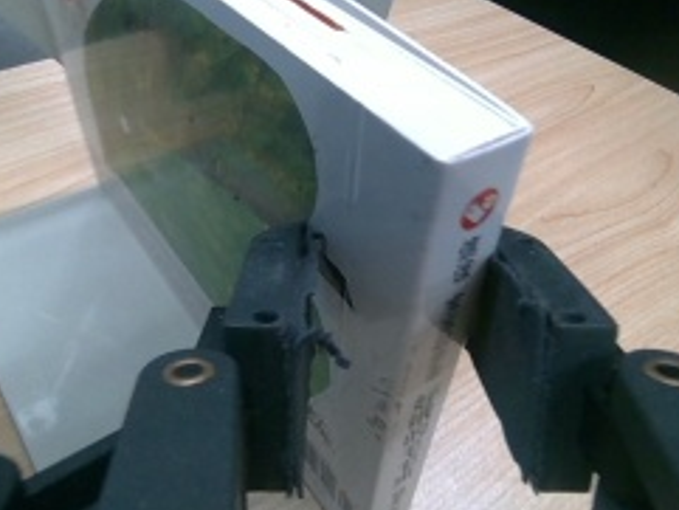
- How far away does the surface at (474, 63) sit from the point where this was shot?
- around 36.5 cm
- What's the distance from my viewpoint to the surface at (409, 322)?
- around 8.6 cm
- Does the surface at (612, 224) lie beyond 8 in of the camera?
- yes
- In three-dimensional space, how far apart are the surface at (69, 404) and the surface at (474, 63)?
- around 29.3 cm
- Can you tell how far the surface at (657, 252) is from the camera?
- around 26.5 cm
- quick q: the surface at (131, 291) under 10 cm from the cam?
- no
